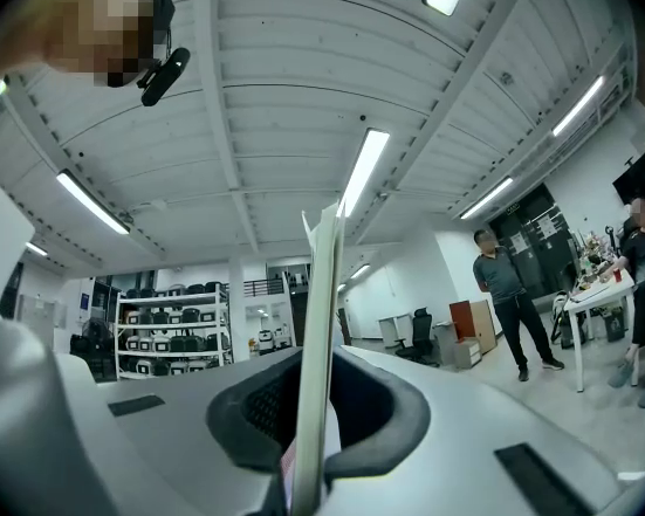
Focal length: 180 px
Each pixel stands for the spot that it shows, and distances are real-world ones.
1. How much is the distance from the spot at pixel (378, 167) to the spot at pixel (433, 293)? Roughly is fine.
2.6 m
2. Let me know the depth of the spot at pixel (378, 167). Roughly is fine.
2.1 m
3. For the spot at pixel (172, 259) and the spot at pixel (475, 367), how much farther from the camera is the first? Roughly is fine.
1.0 m
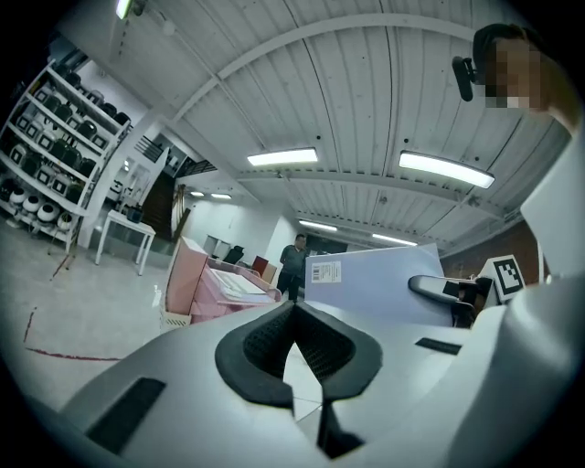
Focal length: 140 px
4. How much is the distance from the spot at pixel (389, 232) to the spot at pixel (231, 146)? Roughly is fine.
4.5 m
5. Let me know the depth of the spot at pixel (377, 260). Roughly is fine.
0.2 m
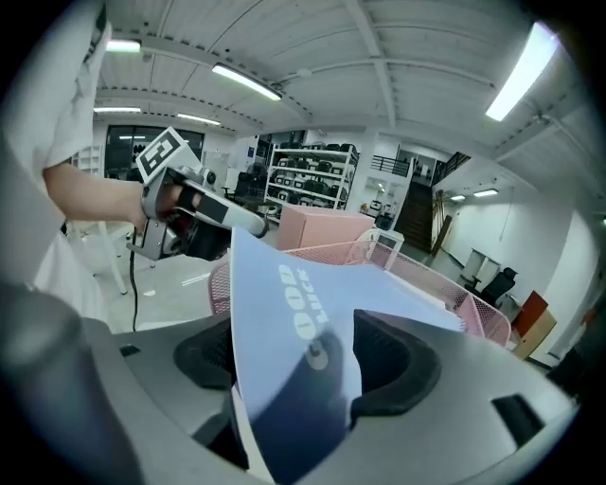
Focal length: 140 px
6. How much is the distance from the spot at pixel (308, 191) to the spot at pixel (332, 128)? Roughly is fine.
1.7 m
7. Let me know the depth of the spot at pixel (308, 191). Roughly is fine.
3.0 m
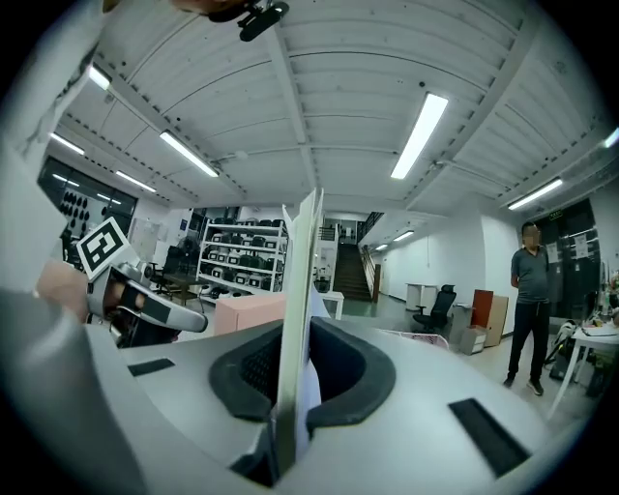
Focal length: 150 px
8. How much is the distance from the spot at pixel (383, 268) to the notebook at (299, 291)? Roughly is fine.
5.6 m
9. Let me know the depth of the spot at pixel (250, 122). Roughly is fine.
1.5 m
